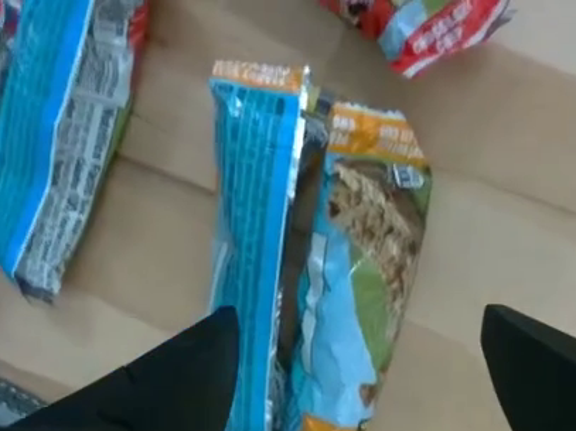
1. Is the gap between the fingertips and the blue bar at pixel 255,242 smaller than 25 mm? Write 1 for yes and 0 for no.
0
